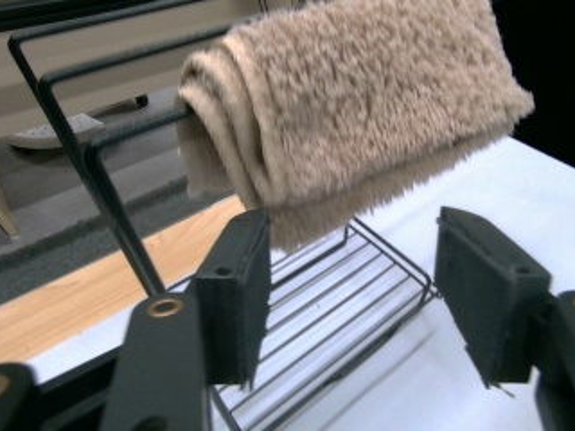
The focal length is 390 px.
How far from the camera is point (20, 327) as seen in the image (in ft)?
1.292

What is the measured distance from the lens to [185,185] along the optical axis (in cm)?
149.3

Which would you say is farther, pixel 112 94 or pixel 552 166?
pixel 112 94

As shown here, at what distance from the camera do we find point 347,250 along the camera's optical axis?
1.378 ft

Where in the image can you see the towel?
(347, 99)

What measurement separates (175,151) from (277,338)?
1.435 m

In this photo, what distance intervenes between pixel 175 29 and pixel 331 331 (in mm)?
1254

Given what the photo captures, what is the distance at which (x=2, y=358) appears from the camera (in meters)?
0.371

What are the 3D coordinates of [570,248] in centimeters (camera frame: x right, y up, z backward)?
(31.1, -3.6, -40.4)

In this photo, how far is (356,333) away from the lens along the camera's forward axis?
34.8 centimetres

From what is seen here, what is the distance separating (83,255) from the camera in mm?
1266

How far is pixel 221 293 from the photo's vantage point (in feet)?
0.260

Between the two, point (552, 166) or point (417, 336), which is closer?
point (417, 336)

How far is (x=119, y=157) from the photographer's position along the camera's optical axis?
165.1 cm

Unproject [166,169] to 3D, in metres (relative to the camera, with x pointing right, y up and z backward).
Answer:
(-0.474, 0.181, -1.572)

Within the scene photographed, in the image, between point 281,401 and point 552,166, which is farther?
point 552,166

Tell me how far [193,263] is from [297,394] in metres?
0.195

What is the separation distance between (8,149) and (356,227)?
71.11 inches
